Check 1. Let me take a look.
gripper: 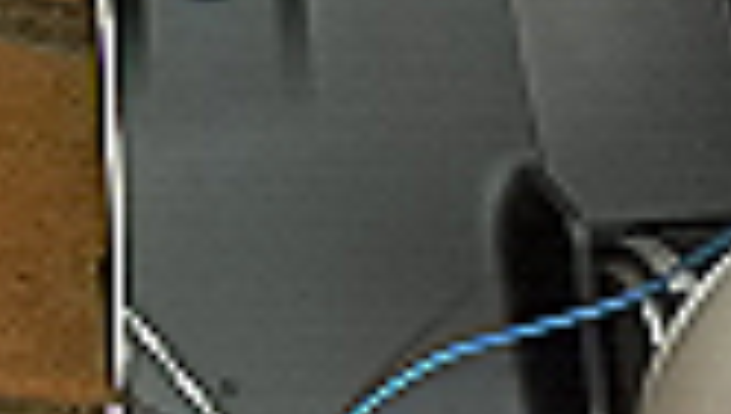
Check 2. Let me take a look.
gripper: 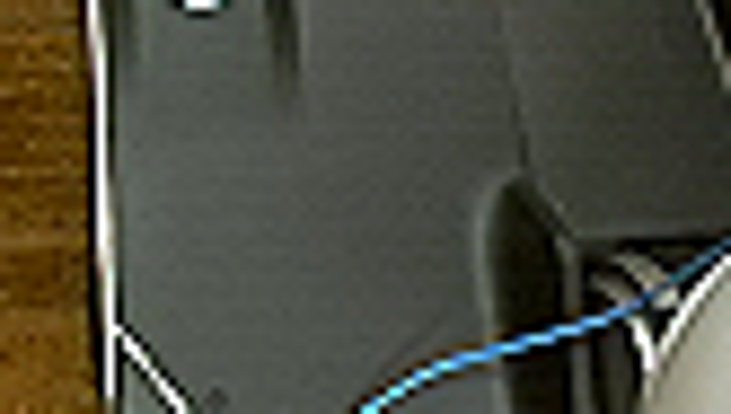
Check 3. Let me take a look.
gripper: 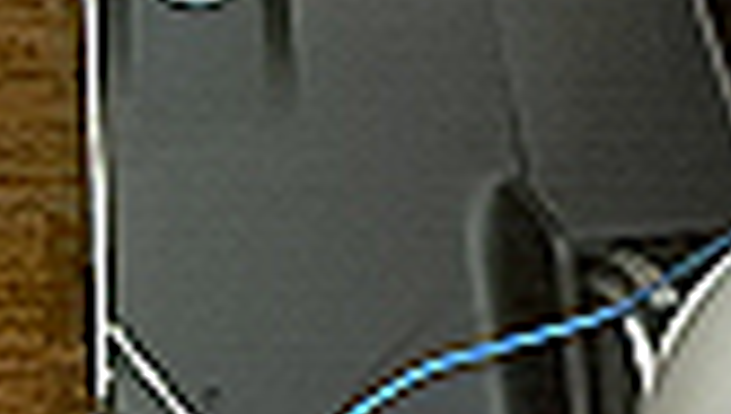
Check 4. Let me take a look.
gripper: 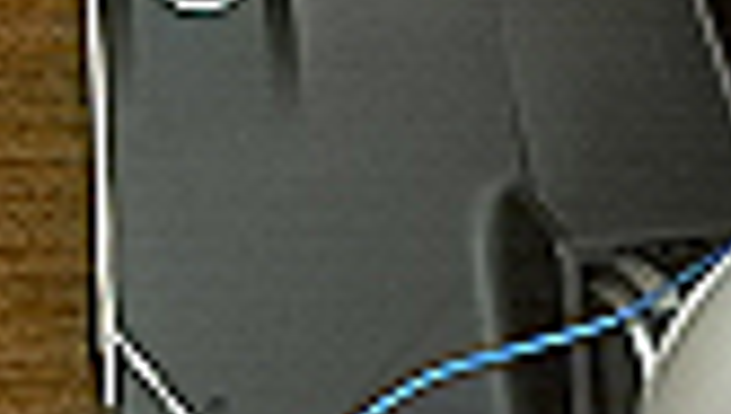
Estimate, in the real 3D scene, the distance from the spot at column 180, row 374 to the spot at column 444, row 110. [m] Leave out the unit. 0.20
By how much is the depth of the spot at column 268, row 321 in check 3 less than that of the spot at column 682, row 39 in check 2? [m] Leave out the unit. 0.14
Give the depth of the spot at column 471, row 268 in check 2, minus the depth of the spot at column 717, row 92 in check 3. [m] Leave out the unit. -0.11
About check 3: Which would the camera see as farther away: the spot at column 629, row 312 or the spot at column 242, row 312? spot at column 242, row 312
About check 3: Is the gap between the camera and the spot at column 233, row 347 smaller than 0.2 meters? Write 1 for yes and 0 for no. 0
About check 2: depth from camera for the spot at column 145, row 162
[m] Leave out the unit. 0.42
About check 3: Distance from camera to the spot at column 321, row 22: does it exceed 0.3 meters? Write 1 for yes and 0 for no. 1
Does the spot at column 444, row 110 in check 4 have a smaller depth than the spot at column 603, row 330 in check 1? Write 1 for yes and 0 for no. 0
